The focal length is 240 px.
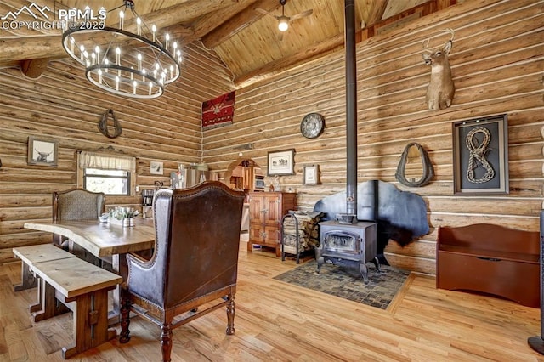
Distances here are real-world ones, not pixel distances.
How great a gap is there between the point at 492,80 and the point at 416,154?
134 cm

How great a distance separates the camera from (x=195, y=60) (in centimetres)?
740

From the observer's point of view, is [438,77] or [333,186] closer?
[438,77]

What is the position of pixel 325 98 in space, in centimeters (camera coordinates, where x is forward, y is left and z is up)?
(504, -111, 169)

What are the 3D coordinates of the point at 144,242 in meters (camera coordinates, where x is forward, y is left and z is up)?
(1.97, 1.03, -0.50)

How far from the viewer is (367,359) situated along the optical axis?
1.84m

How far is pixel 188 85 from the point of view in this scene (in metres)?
7.21

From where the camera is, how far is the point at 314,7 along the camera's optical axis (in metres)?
5.58

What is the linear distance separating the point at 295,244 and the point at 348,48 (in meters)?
3.47

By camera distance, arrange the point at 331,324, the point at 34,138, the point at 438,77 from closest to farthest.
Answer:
1. the point at 331,324
2. the point at 438,77
3. the point at 34,138

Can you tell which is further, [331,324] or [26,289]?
[26,289]

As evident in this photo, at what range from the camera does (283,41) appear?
6.50m

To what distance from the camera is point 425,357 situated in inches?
73.7

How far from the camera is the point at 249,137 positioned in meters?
6.32

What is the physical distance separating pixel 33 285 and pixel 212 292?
2907 millimetres

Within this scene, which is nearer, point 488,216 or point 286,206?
point 488,216

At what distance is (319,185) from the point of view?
502 cm

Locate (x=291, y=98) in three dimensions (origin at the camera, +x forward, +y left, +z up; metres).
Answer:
(5.56, -0.46, 1.89)

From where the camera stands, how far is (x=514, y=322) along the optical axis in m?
2.40

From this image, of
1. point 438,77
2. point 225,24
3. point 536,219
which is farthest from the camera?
point 225,24

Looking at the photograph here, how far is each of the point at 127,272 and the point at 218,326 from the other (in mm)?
961

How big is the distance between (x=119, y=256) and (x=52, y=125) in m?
4.41

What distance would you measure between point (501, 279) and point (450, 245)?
2.45 feet
